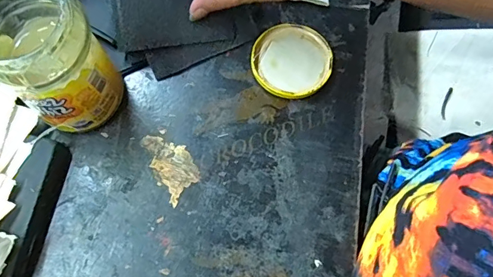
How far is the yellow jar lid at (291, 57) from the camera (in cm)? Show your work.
Opposite edges: (250, 61), (333, 61)
Actual span ≈ 7.6 cm
Span in pixels = 333 − 250 = 83 px
Focal length ≈ 420 px
Depth = focal length × actual span / span in pixels = 420 × 7.6 / 83 = 38.5 cm
